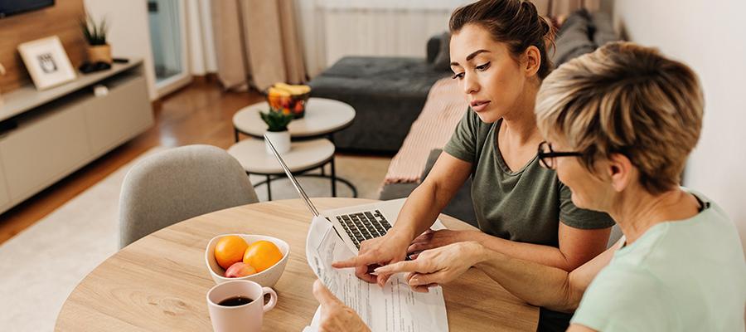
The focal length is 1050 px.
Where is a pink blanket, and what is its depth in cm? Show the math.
Pixel: (428, 131)
Edges: (394, 183), (457, 82)
Size in pixels = sqrt((457 - 394)**2 + (183 - 82)**2) = 119 px
Real size ~ 55.4 cm
Distance from the camera = focal length * real size / size in pixels = 1050 * 55.4 / 119 = 488.8 cm
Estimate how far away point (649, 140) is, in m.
2.358
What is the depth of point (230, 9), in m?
7.060
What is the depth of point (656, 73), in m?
2.370
